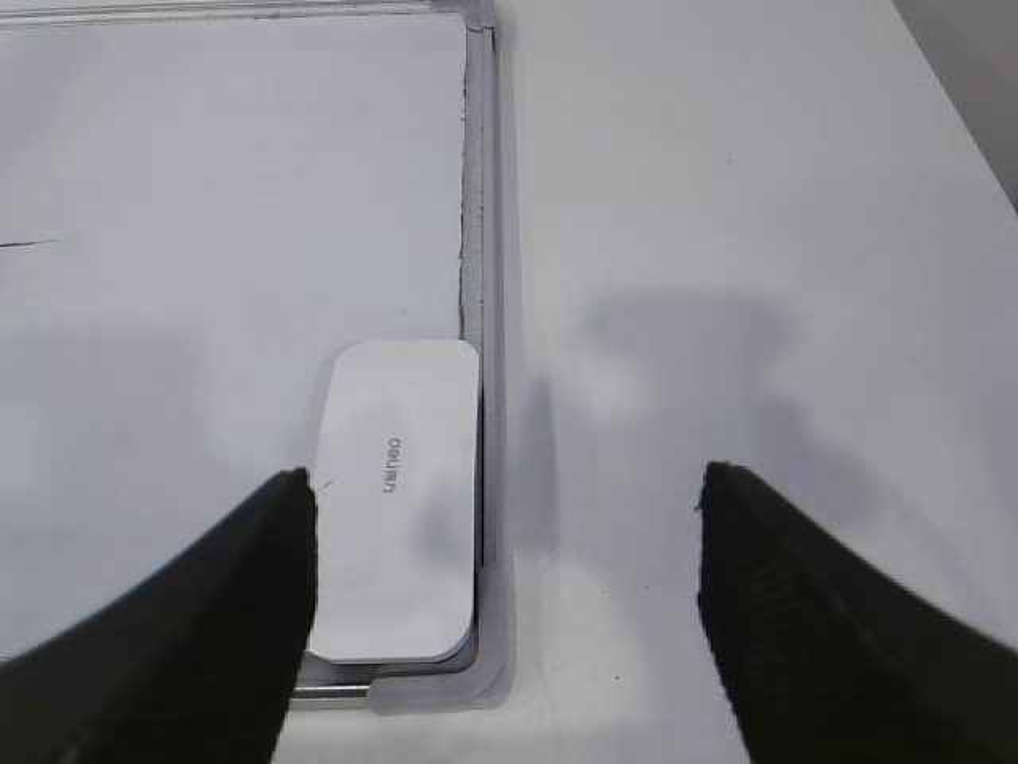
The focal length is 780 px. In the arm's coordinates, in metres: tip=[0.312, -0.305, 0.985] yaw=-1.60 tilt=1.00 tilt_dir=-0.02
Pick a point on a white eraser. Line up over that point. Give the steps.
White eraser: at (400, 498)
Where the gripper would land: (501, 712)
Offset right in the picture ≈ -0.036 m
Offset up in the picture ≈ 0.066 m
Picture right, in the arm's axes = (cos(yaw), sin(yaw)) = (cos(-1.60), sin(-1.60)) = (-0.029, -1.000)
Picture up, in the arm's axes = (-sin(yaw), cos(yaw)) = (1.000, -0.029)
Move = offset right × picture right + offset up × picture up = -0.036 × (-0.029, -1.000) + 0.066 × (1.000, -0.029) = (0.067, 0.034) m
Target = tip + move = (0.312, -0.305) + (0.067, 0.034) = (0.379, -0.271) m
Length of the move = √(0.067² + 0.034²) = 0.075 m
Lined up before moving (within 0.02 m)? 0.075 ≥ 0.02, so no
